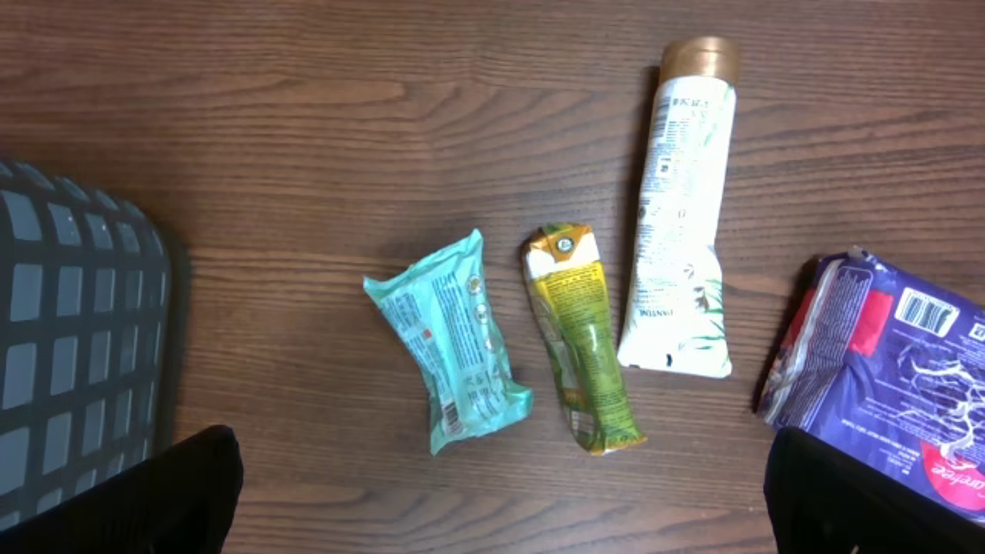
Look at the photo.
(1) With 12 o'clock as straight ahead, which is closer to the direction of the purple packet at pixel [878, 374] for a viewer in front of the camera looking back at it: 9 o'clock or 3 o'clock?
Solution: 9 o'clock
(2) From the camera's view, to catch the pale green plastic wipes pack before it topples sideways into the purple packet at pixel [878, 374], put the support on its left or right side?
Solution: right
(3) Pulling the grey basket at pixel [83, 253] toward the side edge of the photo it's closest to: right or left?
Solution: left
